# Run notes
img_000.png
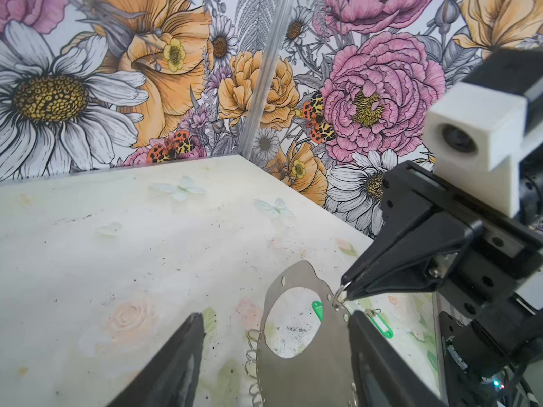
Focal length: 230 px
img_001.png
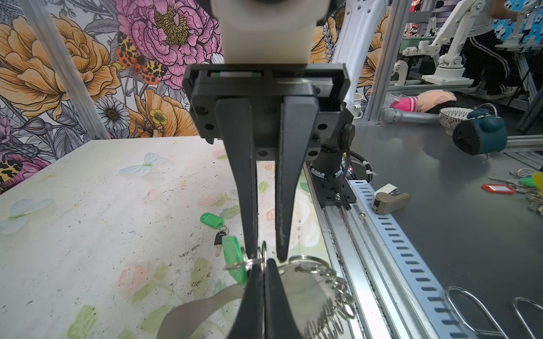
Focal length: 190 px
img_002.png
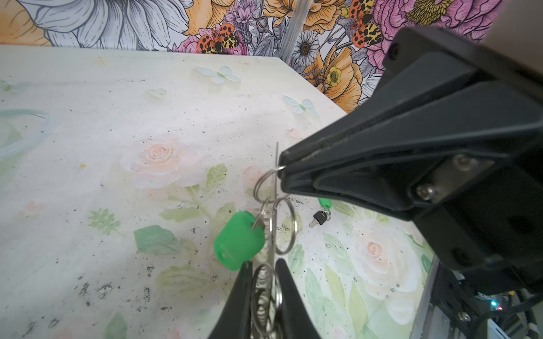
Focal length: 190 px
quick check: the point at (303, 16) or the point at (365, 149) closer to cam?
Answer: the point at (365, 149)
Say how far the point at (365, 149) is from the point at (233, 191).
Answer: 24.6cm
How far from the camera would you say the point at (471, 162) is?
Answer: 7.1cm
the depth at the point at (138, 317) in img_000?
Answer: 29.3cm
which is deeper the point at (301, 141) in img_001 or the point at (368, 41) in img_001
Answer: the point at (368, 41) in img_001
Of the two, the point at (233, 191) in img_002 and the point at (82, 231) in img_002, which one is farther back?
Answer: the point at (233, 191) in img_002
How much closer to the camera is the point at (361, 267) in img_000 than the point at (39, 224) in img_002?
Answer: 4.1cm
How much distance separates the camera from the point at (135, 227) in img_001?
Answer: 34.7cm
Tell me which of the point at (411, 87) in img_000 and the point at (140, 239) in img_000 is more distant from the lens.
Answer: the point at (411, 87) in img_000
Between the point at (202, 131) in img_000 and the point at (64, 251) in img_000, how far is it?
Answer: 49.6cm
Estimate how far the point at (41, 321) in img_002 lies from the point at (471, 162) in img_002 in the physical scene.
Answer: 29.7cm
